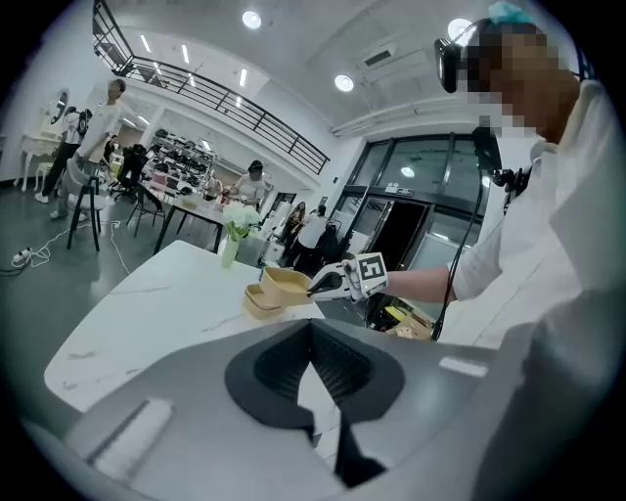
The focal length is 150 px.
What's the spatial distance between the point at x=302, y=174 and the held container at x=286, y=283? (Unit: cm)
452.3 cm
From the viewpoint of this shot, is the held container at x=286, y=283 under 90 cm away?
yep
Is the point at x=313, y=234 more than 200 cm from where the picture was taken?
yep
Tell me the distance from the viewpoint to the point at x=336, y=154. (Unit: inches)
171.8 in
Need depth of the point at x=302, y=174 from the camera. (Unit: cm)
426.7 cm
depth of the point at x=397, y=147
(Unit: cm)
313.9 cm
